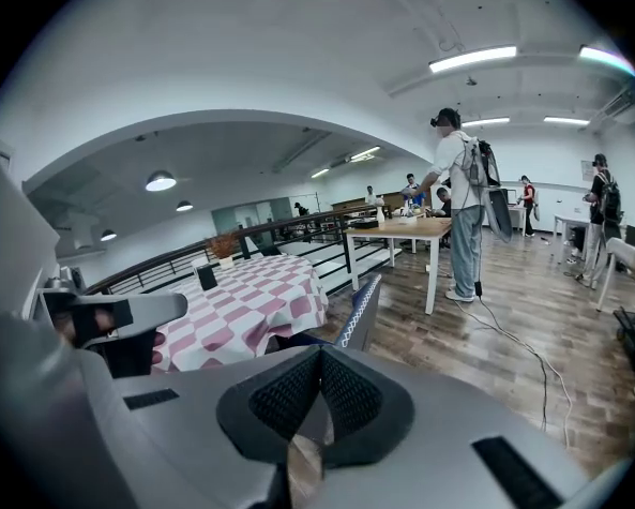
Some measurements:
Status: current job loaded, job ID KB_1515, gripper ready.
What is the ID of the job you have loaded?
KB_1515
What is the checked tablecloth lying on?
A table
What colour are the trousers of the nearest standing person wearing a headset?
The trousers are a greyish blue.
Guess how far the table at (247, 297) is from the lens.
21.7 inches.
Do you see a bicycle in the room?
No, there isn't one.
